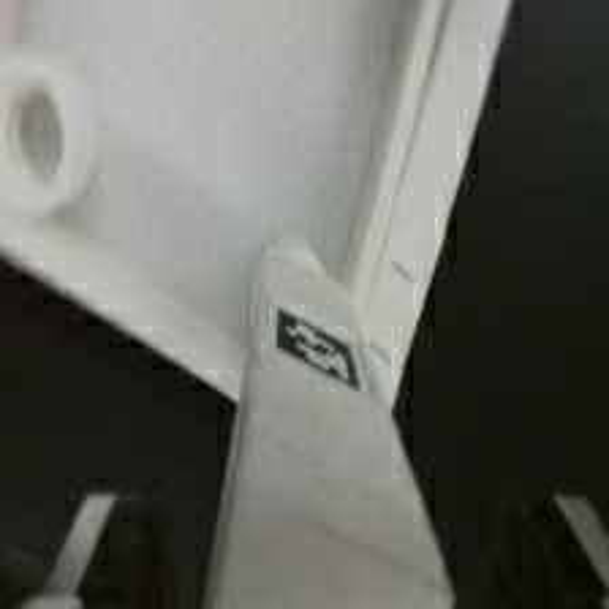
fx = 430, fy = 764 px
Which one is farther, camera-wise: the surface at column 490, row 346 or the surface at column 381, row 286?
surface at column 490, row 346
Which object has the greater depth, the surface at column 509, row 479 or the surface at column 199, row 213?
surface at column 509, row 479
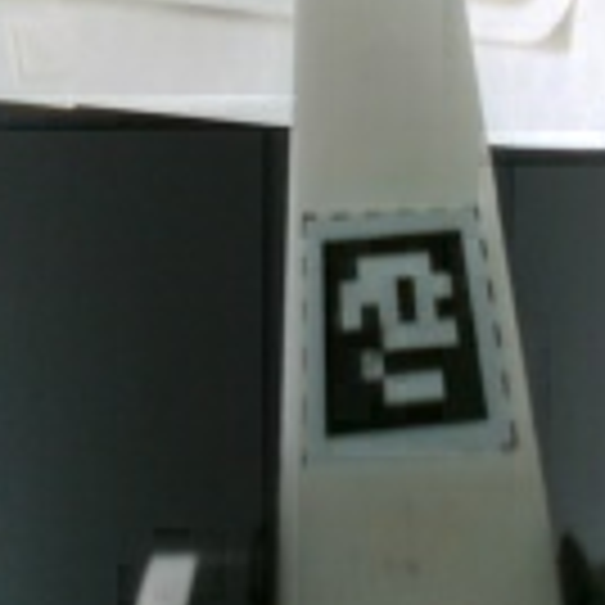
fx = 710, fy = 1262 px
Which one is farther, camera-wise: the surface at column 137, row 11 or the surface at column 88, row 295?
surface at column 88, row 295
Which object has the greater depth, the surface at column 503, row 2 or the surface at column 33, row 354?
surface at column 33, row 354
